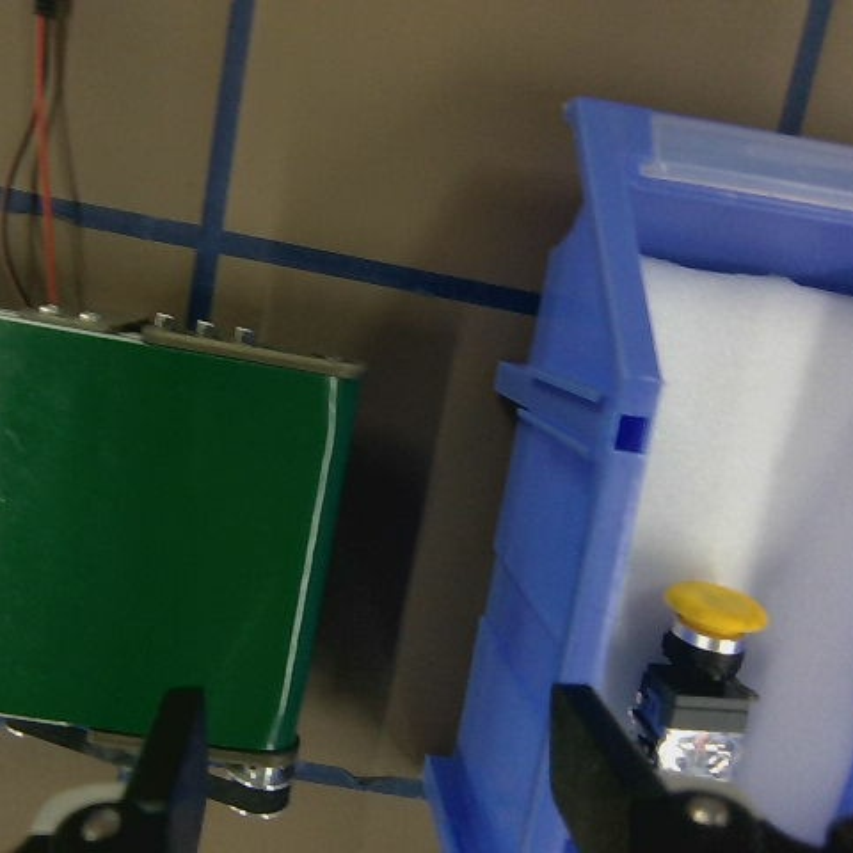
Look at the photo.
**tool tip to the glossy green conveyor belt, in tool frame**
left 12.0 cm, up 1.4 cm, forward 13.9 cm

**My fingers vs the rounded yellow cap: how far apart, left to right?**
right 15.2 cm

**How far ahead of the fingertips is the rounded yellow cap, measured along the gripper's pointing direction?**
around 17.0 cm

